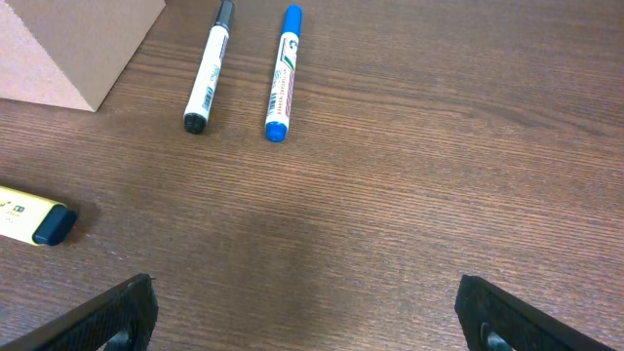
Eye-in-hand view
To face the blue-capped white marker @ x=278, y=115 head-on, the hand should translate 2.1 centimetres left and 1.9 centimetres up.
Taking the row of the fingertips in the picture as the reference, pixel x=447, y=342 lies below it.
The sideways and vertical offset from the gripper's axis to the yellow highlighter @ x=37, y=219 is 15.1 centimetres left and 2.4 centimetres down.
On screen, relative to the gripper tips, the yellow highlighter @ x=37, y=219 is higher.
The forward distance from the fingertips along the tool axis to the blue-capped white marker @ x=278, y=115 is 13.7 centimetres.
